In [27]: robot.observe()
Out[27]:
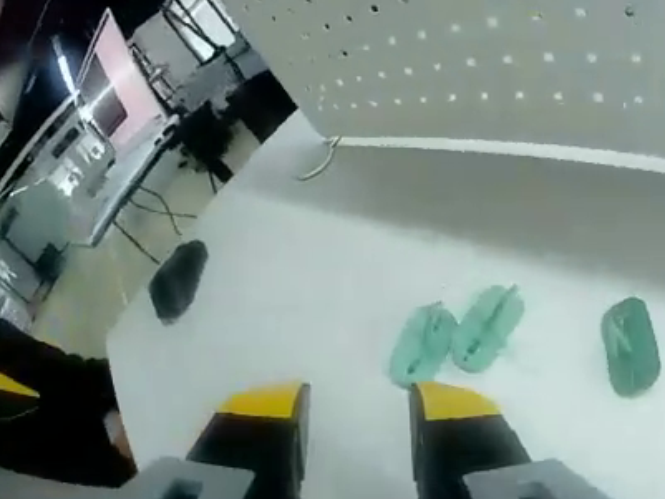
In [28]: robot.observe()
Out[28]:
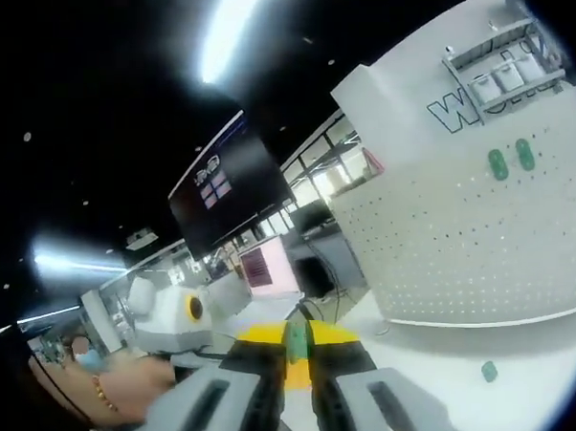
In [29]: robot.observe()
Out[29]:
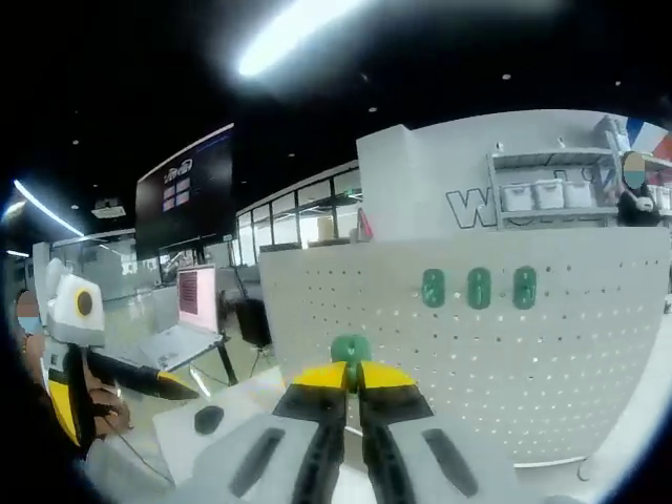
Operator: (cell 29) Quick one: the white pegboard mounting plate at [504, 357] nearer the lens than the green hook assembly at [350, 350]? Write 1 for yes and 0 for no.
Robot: 0
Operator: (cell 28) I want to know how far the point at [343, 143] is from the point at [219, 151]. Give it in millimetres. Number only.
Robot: 3619
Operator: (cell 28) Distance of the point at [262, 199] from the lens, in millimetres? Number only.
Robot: 619
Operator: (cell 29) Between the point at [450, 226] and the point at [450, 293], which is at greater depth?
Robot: point at [450, 226]
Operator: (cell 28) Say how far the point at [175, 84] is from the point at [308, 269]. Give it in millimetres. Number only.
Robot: 2827
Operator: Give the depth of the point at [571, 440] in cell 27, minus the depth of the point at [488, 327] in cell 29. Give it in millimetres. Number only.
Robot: -94
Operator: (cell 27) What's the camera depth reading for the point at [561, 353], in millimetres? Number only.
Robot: 132
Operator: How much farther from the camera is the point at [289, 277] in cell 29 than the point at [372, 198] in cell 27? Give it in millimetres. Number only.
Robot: 112
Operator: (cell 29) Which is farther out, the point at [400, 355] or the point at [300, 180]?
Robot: point at [300, 180]
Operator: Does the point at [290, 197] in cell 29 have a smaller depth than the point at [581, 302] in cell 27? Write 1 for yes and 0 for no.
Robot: 0
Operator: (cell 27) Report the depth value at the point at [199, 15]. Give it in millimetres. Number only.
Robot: 4505
